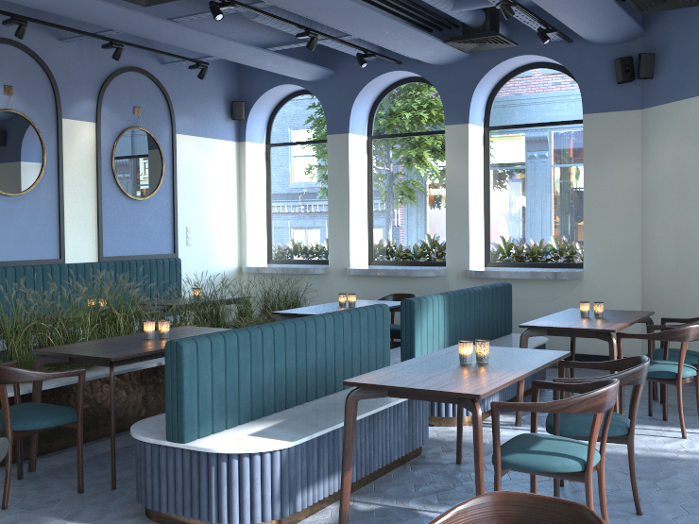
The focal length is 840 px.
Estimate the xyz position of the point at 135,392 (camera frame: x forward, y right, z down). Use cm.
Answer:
(622, -160, 98)

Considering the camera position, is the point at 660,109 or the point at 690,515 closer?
the point at 690,515

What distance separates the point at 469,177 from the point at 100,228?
4.23 m

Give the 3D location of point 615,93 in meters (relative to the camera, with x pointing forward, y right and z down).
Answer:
(8.88, 2.79, -1.76)

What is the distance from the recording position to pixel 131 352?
498cm

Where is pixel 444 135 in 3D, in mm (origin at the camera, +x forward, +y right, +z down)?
(10396, 1171, -1566)

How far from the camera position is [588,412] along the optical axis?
143 inches

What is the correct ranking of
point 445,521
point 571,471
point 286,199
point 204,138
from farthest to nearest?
1. point 286,199
2. point 204,138
3. point 571,471
4. point 445,521

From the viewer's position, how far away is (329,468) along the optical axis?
14.5 feet

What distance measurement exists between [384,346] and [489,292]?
2.08 m

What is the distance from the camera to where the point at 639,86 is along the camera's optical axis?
8.77 meters

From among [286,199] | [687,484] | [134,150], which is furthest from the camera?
[286,199]

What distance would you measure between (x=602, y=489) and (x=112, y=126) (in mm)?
7110

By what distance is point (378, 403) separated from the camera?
16.3 feet

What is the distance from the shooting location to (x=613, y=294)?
29.5ft

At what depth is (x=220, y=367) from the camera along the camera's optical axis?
14.0ft

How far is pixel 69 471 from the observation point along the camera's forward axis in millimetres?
5132

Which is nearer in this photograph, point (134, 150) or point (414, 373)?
point (414, 373)

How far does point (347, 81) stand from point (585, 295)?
154 inches

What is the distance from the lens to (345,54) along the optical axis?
412 inches

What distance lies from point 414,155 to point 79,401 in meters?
6.72

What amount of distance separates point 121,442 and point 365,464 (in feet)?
6.58

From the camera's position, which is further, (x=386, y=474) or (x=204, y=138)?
(x=204, y=138)
